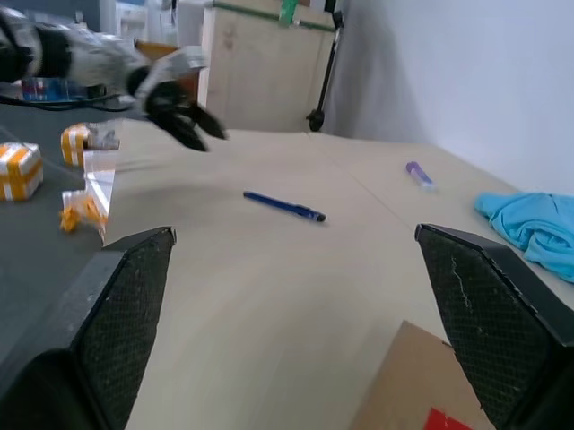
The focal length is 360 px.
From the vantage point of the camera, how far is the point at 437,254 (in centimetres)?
9.2

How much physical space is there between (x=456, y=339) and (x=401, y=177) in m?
0.628

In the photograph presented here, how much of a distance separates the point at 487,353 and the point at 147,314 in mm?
73

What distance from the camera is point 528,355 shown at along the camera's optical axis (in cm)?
6.0

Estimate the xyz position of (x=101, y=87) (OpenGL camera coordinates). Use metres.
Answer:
(-0.218, 0.155, -0.426)

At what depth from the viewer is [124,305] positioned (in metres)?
0.070

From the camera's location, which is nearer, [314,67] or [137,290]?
[137,290]

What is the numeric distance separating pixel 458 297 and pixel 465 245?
1.2 centimetres

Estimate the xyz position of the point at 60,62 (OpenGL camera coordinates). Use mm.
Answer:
(-230, 159, -365)

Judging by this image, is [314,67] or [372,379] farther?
[314,67]

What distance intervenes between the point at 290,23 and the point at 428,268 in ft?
3.657

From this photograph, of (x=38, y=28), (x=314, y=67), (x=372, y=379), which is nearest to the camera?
(x=372, y=379)

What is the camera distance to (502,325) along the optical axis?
0.066 meters

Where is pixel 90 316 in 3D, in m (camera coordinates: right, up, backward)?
(-0.032, -0.017, -0.059)

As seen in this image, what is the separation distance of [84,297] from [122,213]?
37.3 centimetres

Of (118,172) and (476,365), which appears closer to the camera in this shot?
(476,365)

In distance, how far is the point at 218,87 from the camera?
105.3cm

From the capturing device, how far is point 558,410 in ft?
0.188

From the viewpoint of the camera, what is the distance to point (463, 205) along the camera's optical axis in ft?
1.967

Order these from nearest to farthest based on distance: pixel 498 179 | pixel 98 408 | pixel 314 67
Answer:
pixel 98 408, pixel 498 179, pixel 314 67

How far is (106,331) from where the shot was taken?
63mm

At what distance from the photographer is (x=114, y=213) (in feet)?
1.320
